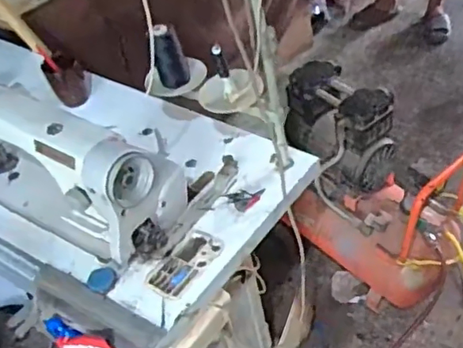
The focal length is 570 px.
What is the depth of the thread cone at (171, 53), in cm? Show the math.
Opposite edges: (156, 24), (179, 90)
Physical span ≈ 13.4 cm
Span in pixels = sqrt((179 - 156)^2 + (90 - 24)^2) = 70 px
Depth = focal length * physical span / span in pixels = 570 * 13.4 / 70 = 109.1 cm
